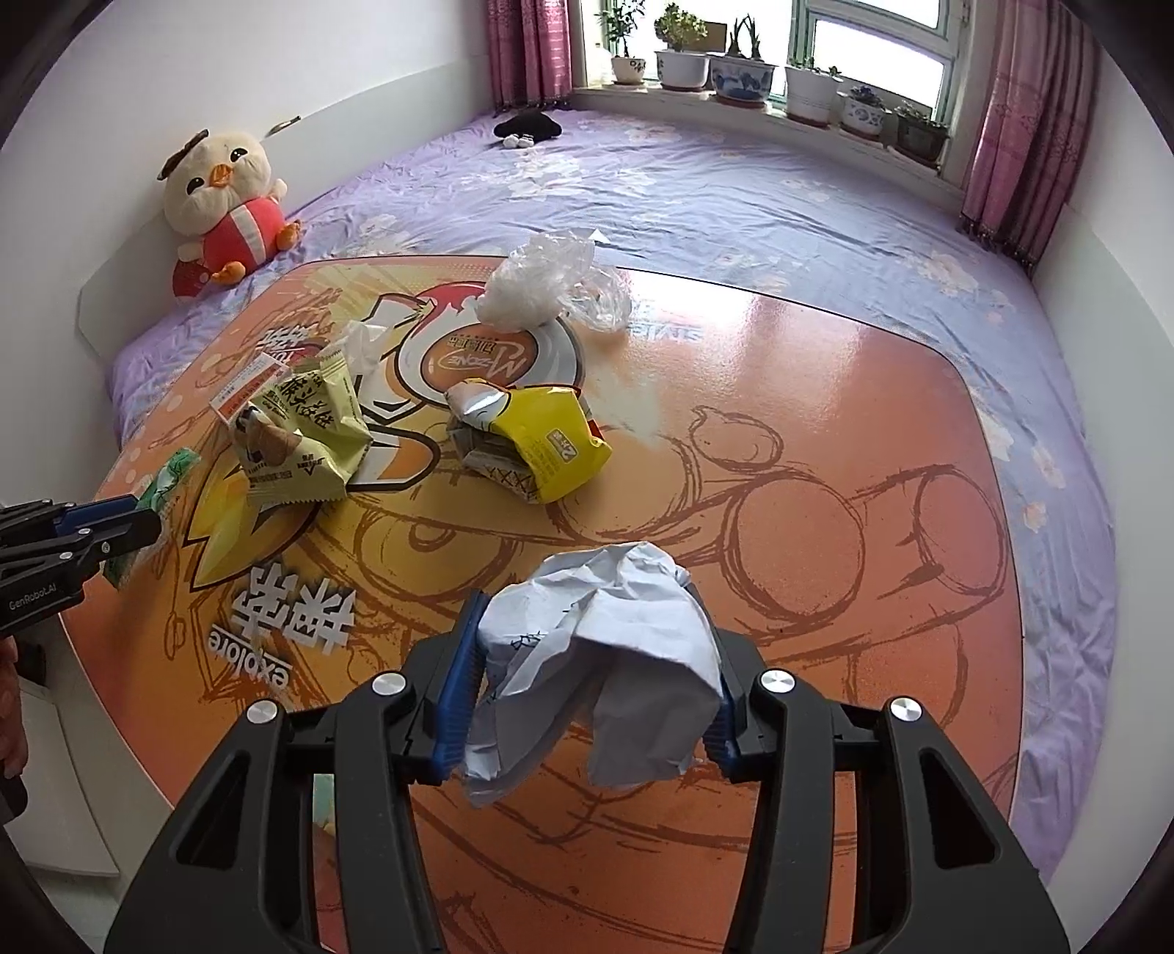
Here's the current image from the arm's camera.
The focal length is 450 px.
[INFO] depth at the yellow wrapper seen at (536, 442) (inches): 5.9
[INFO] true width of the yellow wrapper seen at (536, 442) (inches): 1.6
[INFO] camera depth of the white paper seen at (605, 641) (inches): 3.1
